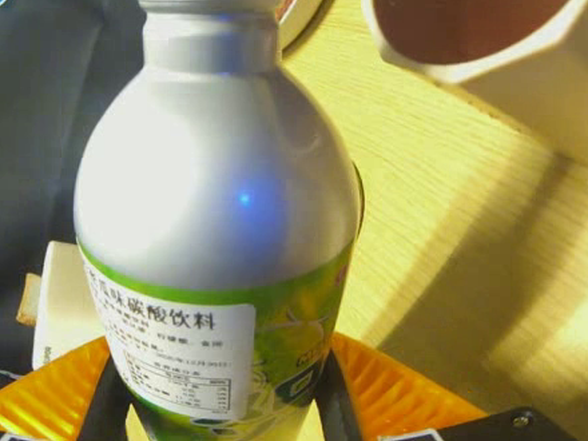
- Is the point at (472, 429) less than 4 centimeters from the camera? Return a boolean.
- False
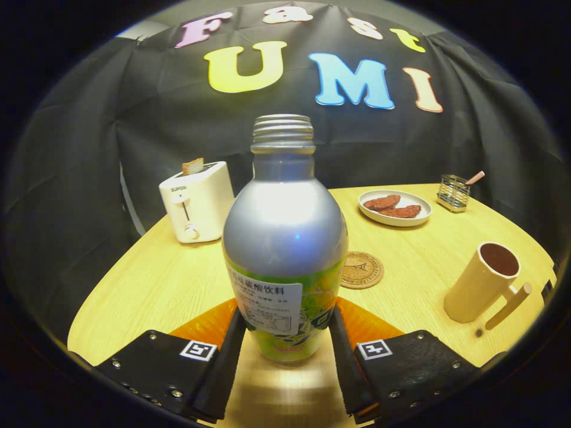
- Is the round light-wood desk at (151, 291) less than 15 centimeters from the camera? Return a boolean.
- False
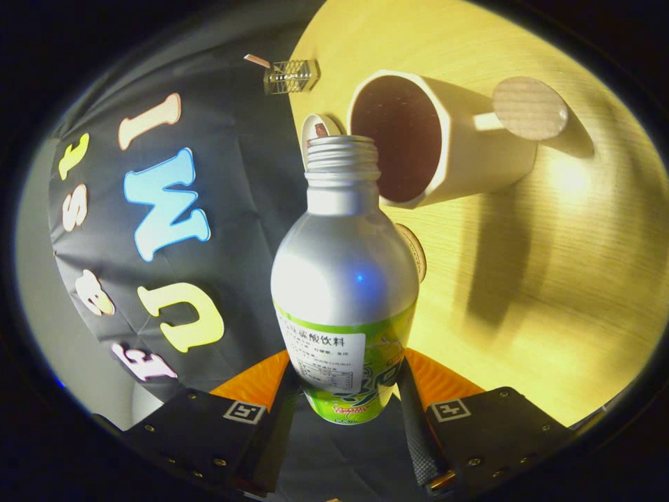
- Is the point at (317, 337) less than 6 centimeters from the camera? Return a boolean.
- False
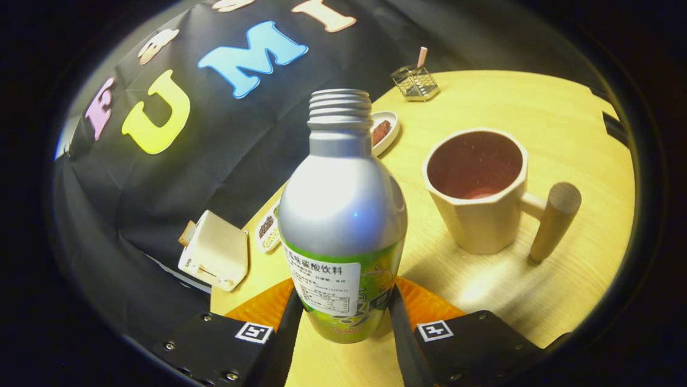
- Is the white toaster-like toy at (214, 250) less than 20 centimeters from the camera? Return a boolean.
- False
